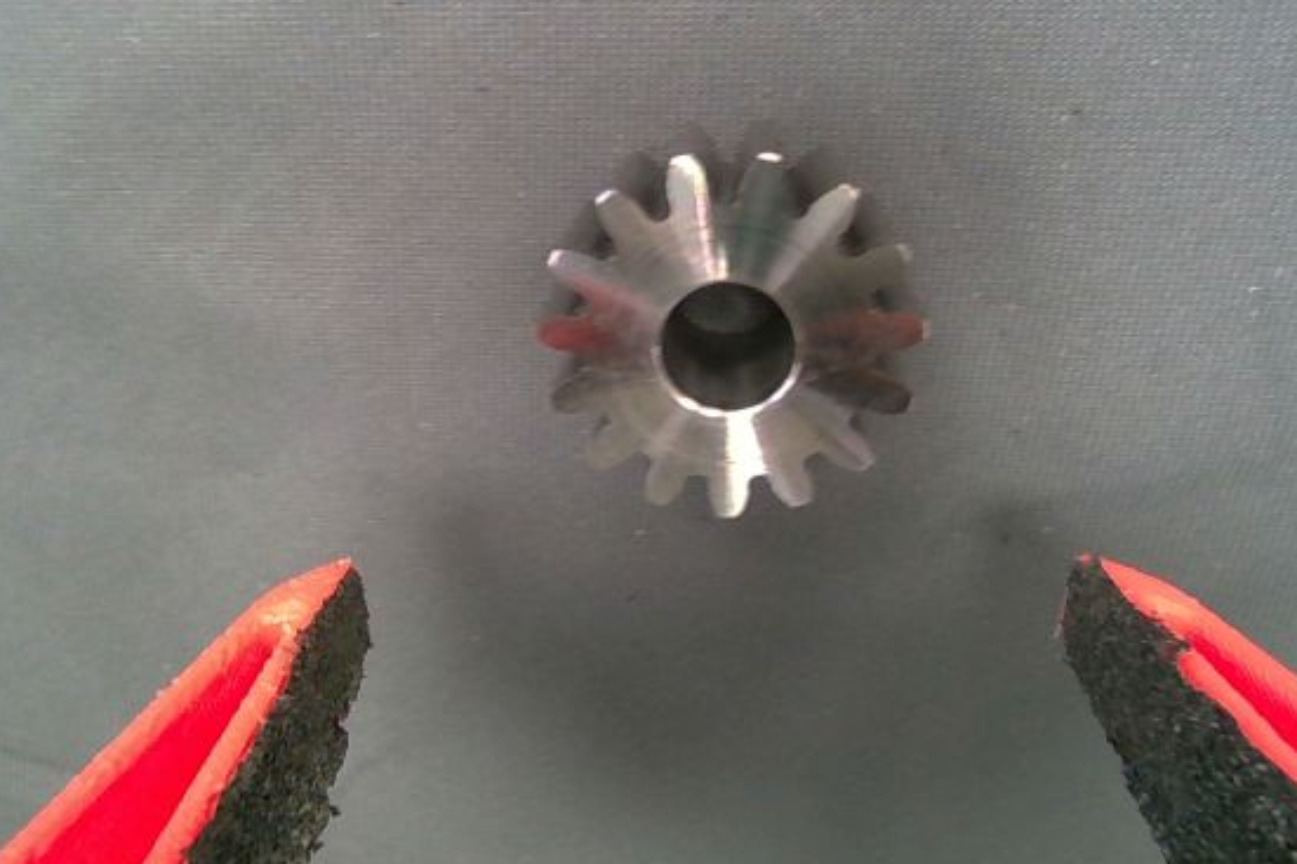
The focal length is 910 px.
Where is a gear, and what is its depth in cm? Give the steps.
Position in the image: (730, 342)
Edges: (694, 156), (765, 476)
Apparent size = sqrt((765 - 694)**2 + (476 - 156)**2) = 328 px
True size ~ 3.7 cm
Depth = focal length * true size / apparent size = 910 * 3.7 / 328 = 10.3 cm
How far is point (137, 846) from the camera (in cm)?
6.3
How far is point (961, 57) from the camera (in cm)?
10.8
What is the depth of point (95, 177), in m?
0.123
